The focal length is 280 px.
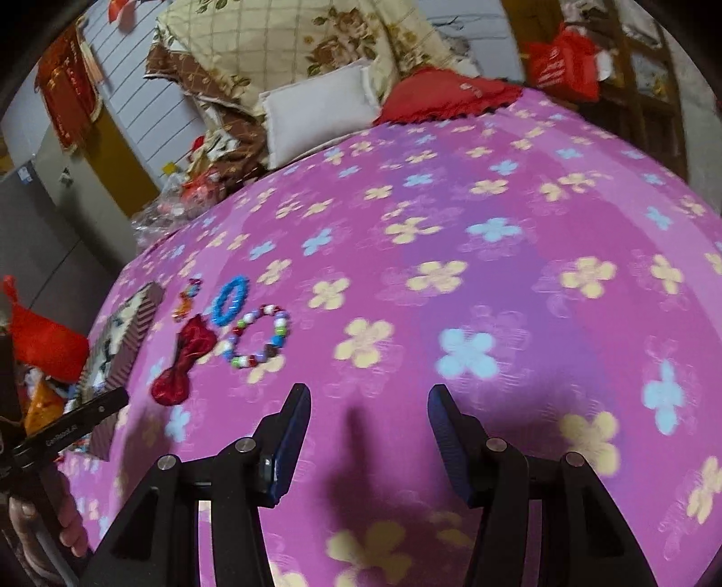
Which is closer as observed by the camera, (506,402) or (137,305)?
(506,402)

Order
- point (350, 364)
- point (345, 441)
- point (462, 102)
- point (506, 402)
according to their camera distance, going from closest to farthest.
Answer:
point (506, 402)
point (345, 441)
point (350, 364)
point (462, 102)

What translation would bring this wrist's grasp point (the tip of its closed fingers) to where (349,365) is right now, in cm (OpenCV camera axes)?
(-1.1, -0.6, 5.4)

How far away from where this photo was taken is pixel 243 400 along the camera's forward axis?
7.77 inches

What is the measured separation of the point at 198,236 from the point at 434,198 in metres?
0.558

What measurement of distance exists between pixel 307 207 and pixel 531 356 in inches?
14.02

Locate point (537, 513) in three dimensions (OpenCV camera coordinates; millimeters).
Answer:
(82, 91, 87)

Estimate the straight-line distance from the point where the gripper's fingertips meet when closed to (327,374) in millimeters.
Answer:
61

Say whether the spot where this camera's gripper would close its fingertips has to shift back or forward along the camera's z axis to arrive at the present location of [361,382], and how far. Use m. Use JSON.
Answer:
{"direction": "forward", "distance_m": 0.043}

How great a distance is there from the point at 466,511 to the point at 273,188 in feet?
2.046

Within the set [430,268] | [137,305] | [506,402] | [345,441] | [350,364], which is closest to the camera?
[506,402]

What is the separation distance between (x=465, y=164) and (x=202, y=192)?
0.918 metres

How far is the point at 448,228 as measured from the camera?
0.236 m

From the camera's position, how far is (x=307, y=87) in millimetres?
733

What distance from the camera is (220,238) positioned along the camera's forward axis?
45.2 cm

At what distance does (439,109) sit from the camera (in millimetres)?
490

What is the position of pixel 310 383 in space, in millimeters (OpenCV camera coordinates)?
(-37, 44, 185)

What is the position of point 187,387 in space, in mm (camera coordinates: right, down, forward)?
(-176, 67, 233)

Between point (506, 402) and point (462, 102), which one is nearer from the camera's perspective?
point (506, 402)

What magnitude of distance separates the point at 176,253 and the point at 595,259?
76.5 centimetres

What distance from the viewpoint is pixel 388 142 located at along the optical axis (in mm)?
477

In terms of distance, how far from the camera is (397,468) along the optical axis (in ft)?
0.427

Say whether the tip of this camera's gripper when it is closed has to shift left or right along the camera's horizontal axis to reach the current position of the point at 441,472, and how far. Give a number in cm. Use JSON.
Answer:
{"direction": "right", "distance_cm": 3.8}

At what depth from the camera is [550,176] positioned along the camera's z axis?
9.25 inches

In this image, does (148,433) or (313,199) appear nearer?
(148,433)

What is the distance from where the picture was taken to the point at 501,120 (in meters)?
0.387

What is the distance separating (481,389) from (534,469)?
77 millimetres
